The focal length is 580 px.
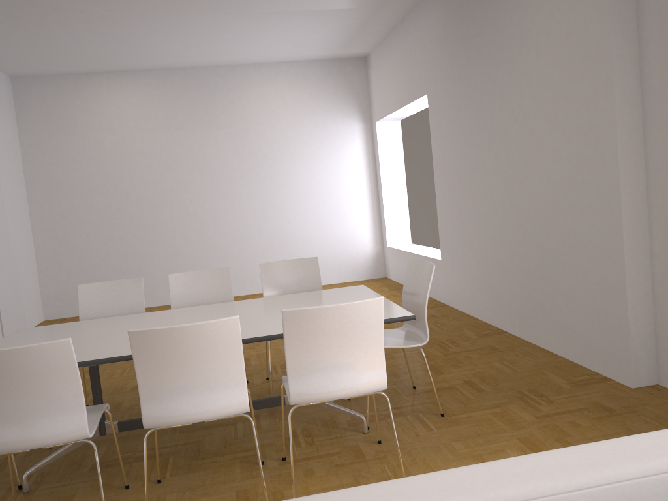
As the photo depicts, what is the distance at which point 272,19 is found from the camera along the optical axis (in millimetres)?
6738

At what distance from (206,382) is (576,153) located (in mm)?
2917

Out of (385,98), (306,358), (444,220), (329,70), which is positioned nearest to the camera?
(306,358)

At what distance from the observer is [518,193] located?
4.84 metres

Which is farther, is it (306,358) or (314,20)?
(314,20)

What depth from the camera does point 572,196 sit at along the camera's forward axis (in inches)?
161

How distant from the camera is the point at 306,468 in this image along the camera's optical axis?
304cm

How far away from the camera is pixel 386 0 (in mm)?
6464

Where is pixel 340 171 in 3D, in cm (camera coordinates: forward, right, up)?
(911, 11, 105)

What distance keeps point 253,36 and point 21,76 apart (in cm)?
352

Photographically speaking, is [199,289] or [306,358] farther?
[199,289]

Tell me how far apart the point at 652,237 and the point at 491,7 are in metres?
2.46

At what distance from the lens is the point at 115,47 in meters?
7.21

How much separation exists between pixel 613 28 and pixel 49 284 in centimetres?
787

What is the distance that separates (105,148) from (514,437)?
7.24 m

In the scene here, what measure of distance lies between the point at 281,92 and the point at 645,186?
20.4 feet

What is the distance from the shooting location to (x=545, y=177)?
4406mm

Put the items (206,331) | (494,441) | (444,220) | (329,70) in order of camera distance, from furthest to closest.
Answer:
(329,70), (444,220), (494,441), (206,331)

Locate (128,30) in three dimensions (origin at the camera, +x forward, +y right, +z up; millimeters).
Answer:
(6623, -2349, 2375)

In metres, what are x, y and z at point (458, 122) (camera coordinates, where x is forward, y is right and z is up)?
(5.87, 1.27, 1.17)

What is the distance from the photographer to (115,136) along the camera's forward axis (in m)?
8.46

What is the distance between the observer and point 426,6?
6.37 metres
